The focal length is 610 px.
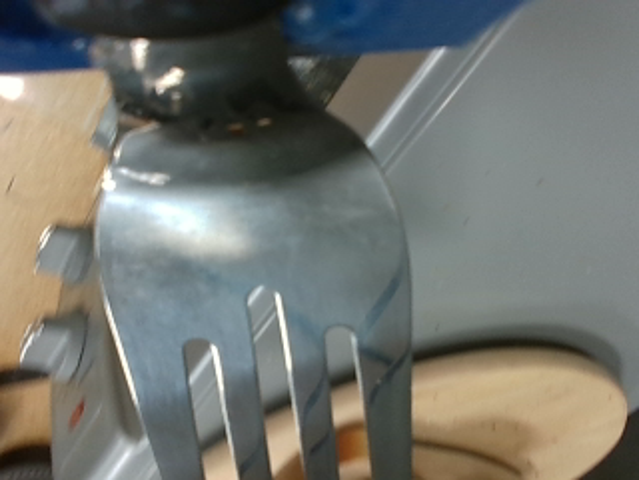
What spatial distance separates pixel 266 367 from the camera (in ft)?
0.73

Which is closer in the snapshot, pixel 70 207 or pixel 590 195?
pixel 590 195

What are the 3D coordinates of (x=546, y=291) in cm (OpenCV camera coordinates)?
(7.4, 1.8, 21.0)

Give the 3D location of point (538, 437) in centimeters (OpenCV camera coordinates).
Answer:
(8.1, 7.7, 23.8)

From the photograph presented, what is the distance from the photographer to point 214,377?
0.725 feet

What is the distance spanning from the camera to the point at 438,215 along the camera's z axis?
18.3cm

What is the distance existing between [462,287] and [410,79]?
7.9cm

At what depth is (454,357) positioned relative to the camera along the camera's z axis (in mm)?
214

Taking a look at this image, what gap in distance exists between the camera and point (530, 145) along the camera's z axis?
170mm

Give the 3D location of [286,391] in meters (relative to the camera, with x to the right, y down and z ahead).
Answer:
(-0.016, 0.058, 0.230)

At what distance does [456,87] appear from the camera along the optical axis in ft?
0.51

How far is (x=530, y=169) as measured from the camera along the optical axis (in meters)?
0.18

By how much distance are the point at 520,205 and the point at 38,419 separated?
0.61 metres

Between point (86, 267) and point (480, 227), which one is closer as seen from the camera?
point (480, 227)

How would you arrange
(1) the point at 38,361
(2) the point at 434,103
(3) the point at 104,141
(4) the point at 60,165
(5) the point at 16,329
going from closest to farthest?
(2) the point at 434,103, (1) the point at 38,361, (3) the point at 104,141, (4) the point at 60,165, (5) the point at 16,329

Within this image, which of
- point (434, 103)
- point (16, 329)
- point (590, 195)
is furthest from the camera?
point (16, 329)

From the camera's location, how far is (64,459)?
0.949 feet

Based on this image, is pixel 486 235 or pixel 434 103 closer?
pixel 434 103

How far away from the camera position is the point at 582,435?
9.46 inches

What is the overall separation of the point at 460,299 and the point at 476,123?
0.223 feet

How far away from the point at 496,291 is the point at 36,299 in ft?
1.48

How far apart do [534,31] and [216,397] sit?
0.16m
